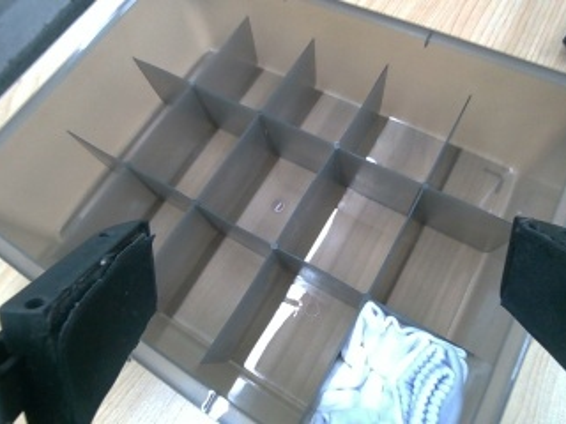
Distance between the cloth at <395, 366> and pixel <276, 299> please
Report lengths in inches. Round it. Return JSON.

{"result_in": 4}

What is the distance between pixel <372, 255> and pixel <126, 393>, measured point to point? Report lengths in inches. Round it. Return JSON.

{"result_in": 7}

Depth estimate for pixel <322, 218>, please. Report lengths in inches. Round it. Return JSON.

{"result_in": 11}

